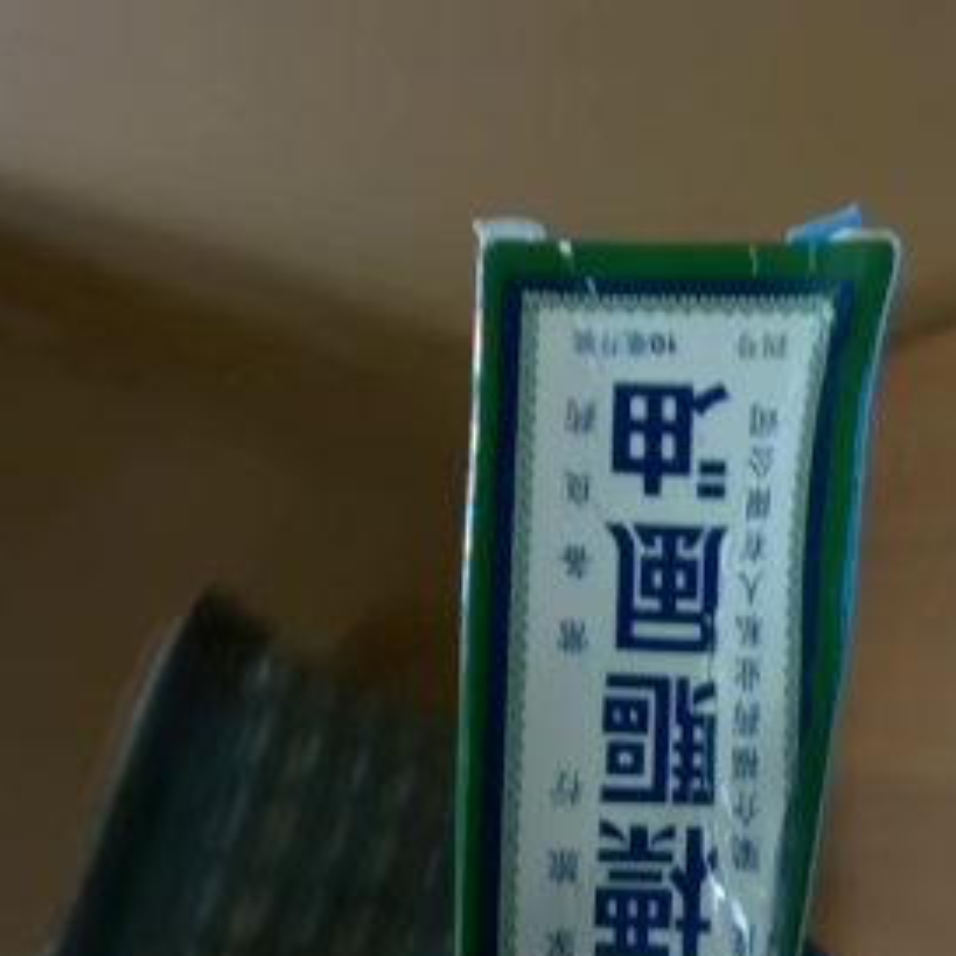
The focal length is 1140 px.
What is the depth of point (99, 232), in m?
0.748
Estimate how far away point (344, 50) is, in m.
0.420
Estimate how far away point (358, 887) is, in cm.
51.0
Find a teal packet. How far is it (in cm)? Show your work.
Pixel: (674, 358)
Edge pixels: (463, 705), (834, 721)
Size in the image = sqrt((834 - 463)**2 + (721 - 705)**2) = 371 px
Actual size ~ 2.6 cm
Distance = focal length * actual size / size in the image = 1140 * 2.6 / 371 = 8.0 cm
